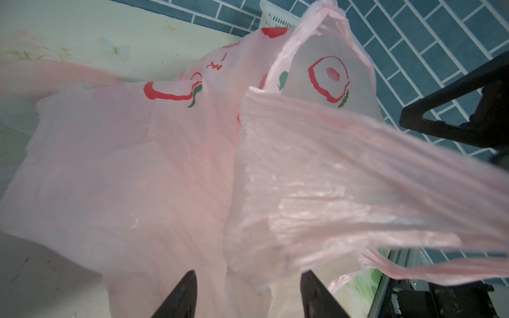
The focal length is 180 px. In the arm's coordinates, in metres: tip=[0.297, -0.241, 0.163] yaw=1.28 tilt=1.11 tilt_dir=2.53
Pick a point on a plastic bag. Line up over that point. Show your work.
Plastic bag: at (119, 191)
Where the gripper would land: (178, 280)
Error right in the picture ≈ -0.085 m
Error up in the picture ≈ 0.084 m
Picture right, in the arm's axes = (cos(yaw), sin(yaw)) = (cos(1.28), sin(1.28)) = (0.287, 0.958)
Picture up, in the arm's axes = (-sin(yaw), cos(yaw)) = (-0.958, 0.287)
Move = error right * picture right + error up * picture up = -0.085 * (0.287, 0.958) + 0.084 * (-0.958, 0.287) = (-0.105, -0.057) m
Goal = tip + move = (0.297, -0.241) + (-0.105, -0.057) = (0.192, -0.298) m
Length of the move = sqrt((-0.105)^2 + (-0.057)^2) = 0.119 m
Lined up before moving (within 0.02 m)? 0.119 >= 0.02, so no
